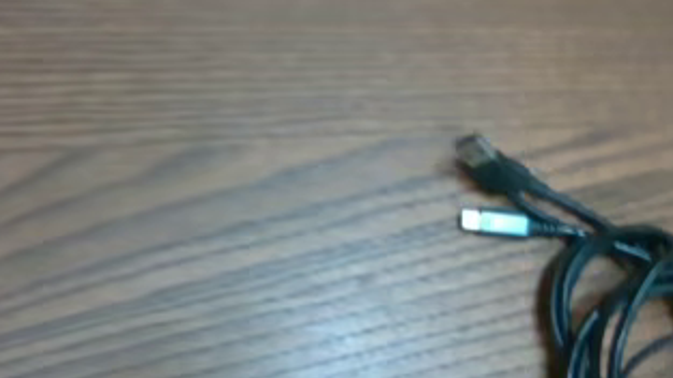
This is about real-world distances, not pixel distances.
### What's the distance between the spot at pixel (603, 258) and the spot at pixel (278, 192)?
5.6 inches.

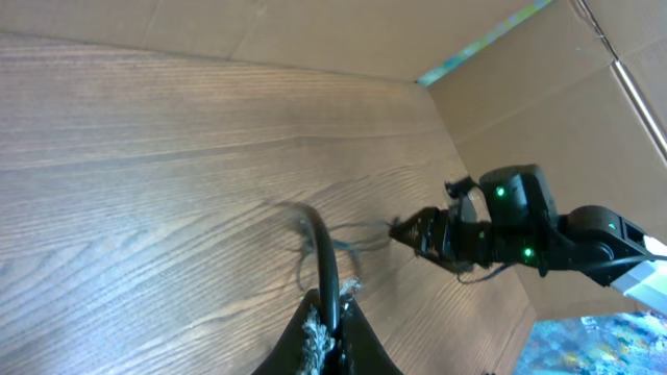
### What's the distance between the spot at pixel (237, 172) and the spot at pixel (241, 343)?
9.2 inches.

